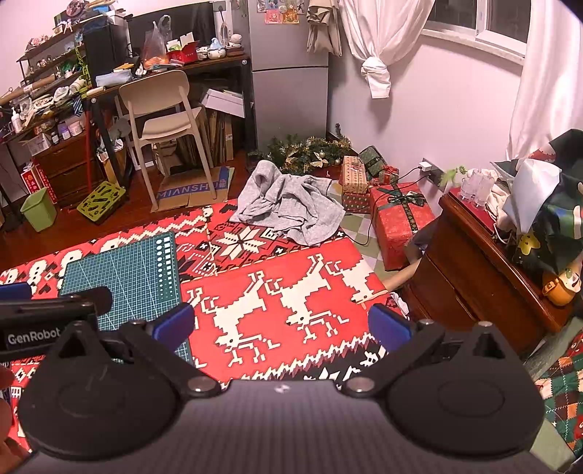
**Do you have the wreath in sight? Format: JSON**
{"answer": true}

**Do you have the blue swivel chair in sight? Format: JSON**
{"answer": false}

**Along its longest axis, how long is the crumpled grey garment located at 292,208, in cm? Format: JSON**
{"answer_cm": 24.8}

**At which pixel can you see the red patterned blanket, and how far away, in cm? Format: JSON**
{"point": [277, 299], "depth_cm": 45.6}

